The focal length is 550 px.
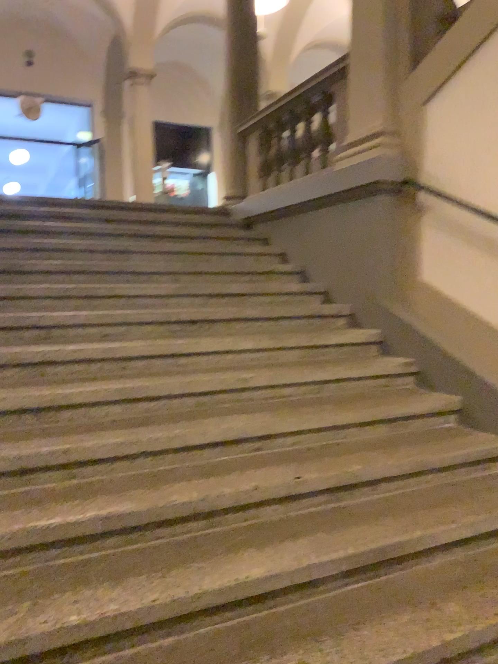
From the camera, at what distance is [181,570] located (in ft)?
5.82

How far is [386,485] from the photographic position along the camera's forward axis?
8.03 feet

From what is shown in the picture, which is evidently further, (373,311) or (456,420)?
(373,311)

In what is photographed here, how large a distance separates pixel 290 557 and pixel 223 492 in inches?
14.6

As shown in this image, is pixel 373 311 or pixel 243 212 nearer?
pixel 373 311

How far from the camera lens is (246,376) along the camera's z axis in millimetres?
2949

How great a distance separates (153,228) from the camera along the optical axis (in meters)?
4.81

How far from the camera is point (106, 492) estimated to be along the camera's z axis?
2.04 m

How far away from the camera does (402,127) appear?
137 inches

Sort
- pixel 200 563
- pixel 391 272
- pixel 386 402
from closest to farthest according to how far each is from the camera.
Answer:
pixel 200 563
pixel 386 402
pixel 391 272

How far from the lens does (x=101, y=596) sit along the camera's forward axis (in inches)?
64.3

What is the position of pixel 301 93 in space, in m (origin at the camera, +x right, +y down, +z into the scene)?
(0.46, -2.00, 4.78)

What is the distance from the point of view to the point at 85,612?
5.14 feet

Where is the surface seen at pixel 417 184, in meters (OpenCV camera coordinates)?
(1.04, -0.86, 3.38)

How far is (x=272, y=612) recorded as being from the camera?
1785 mm

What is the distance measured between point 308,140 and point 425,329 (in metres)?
2.18

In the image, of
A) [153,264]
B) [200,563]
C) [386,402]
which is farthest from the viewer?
[153,264]

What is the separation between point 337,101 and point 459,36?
4.01 feet

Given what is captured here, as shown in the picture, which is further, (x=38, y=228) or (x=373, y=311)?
(x=38, y=228)

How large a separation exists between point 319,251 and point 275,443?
1.96 metres

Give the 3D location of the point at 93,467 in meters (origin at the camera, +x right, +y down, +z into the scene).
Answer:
(-0.62, 0.57, 2.21)

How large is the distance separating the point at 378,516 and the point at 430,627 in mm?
481

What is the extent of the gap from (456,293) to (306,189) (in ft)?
4.81
